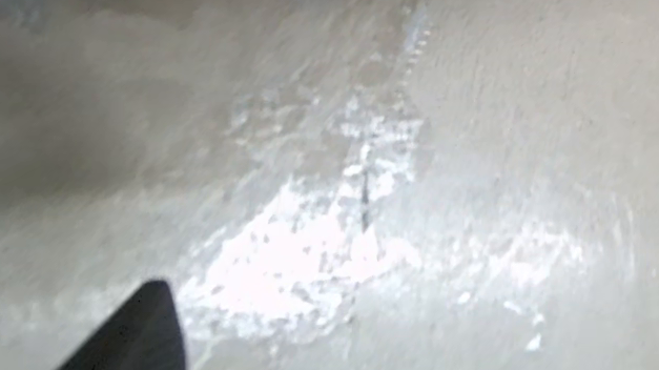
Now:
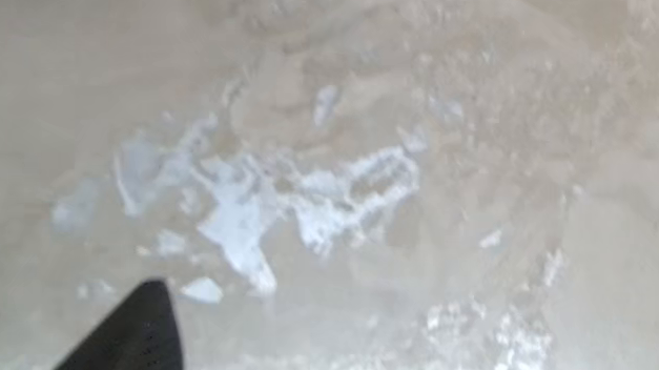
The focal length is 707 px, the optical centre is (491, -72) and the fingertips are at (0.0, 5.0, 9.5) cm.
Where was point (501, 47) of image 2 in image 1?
out of view
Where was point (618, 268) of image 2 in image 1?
[508, 20]
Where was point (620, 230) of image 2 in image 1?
out of view
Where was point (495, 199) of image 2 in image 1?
out of view
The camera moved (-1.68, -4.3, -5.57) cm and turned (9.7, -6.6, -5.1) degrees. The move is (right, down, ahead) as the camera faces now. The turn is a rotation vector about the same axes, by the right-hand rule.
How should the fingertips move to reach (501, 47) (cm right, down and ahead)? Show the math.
Same point in image 1: out of view, so can't triangulate
Depth ≈ 17.0 cm
Right of the camera ≈ 0.2 cm
Down from the camera ≈ 2.7 cm
Offset = (right, down, depth) − fingertips = (0.2, 2.7, 17.0) − (0.0, 5.0, 9.5) = (0.2, -2.3, 7.5) cm
Would closing now pinch that exact spot? no
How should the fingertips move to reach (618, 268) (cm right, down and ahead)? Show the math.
Same point in image 1: (508, 20)
Lens distortion: small, but non-square pixels can throw off triangulation
Depth ≈ 18.2 cm
Right of the camera ≈ 3.3 cm
Down from the camera ≈ 8.2 cm
Offset = (right, down, depth) − fingertips = (3.3, 8.2, 18.2) − (0.0, 5.0, 9.5) = (3.3, 3.2, 8.7) cm
Would closing now pinch that exact spot? no
